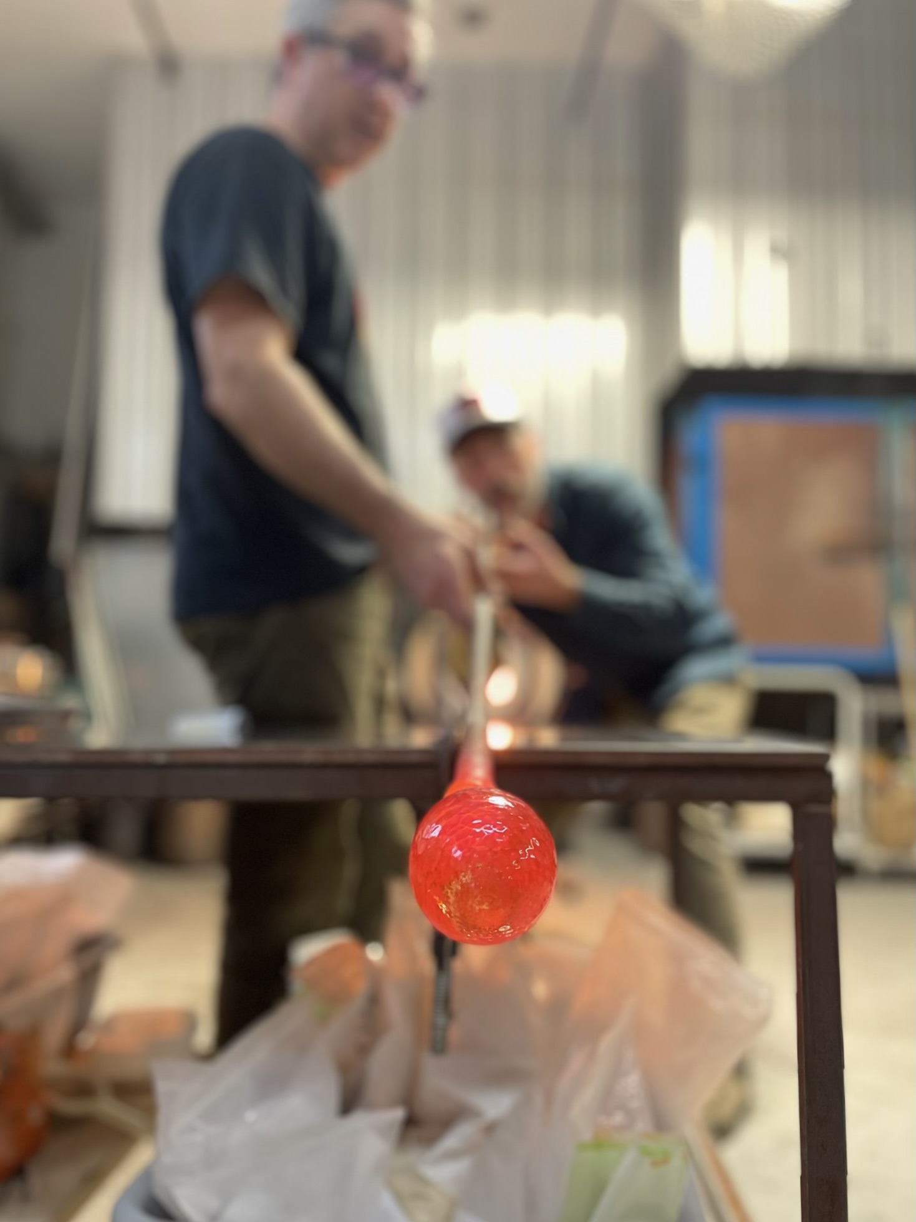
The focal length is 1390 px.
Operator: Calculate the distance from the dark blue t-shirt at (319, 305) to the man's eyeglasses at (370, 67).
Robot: Roughly 0.32 m.
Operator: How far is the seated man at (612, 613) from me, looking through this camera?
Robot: Roughly 2.29 m.
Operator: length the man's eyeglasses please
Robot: Roughly 0.18 m.
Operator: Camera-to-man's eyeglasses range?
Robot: Roughly 1.85 m.
